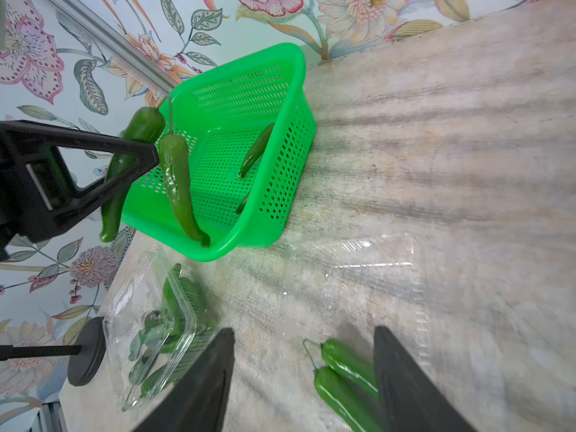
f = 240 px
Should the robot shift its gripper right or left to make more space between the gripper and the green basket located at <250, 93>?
right
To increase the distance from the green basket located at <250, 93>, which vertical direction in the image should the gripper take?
down
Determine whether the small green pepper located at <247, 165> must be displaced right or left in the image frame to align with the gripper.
right
